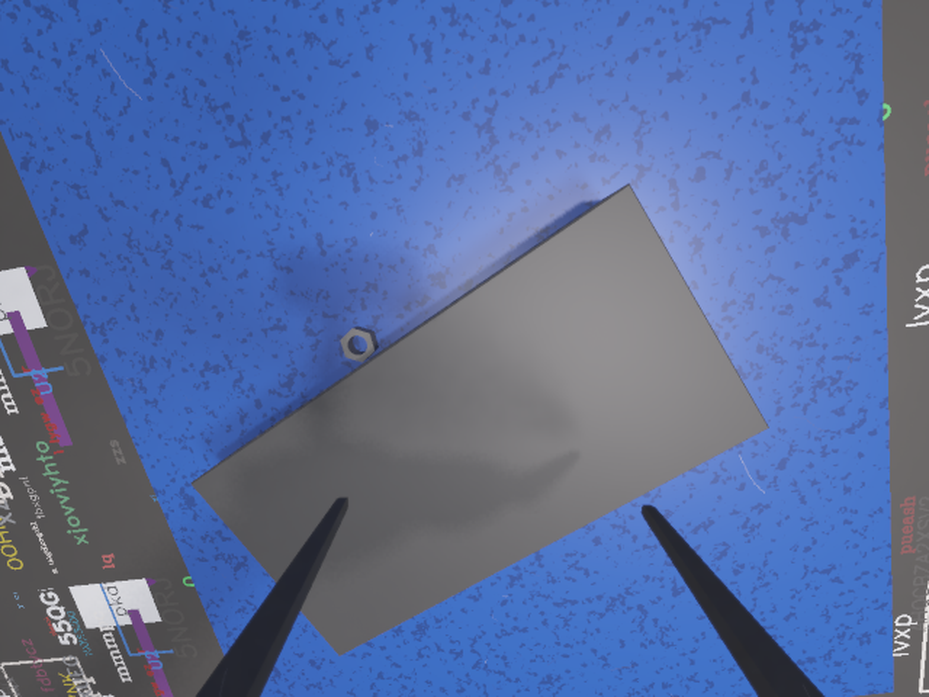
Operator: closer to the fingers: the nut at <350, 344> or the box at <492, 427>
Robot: The box
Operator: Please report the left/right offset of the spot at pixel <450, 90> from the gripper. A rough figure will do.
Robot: Left: 18 millimeters
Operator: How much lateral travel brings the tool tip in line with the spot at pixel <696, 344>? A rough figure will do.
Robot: Right: 86 millimeters
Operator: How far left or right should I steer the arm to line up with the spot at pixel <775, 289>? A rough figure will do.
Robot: Right: 142 millimeters
